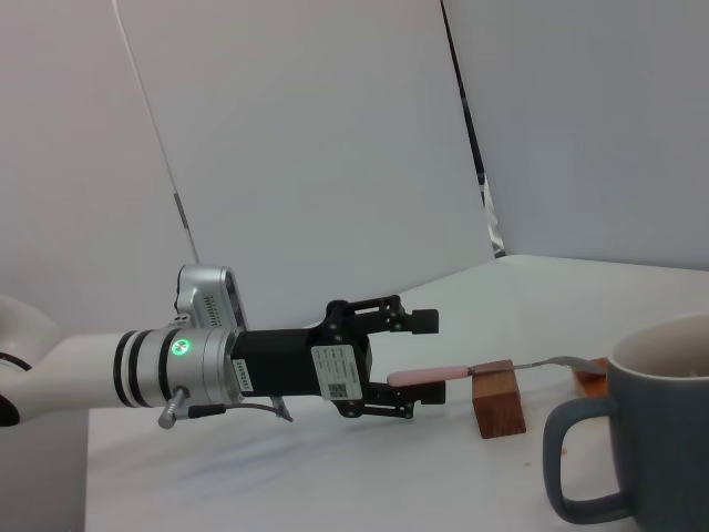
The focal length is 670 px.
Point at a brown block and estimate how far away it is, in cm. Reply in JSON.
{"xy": [495, 390], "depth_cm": 44.2}
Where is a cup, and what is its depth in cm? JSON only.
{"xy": [656, 405], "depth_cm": 27.3}
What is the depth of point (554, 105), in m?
0.790
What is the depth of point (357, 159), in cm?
88.5
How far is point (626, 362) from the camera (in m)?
0.309
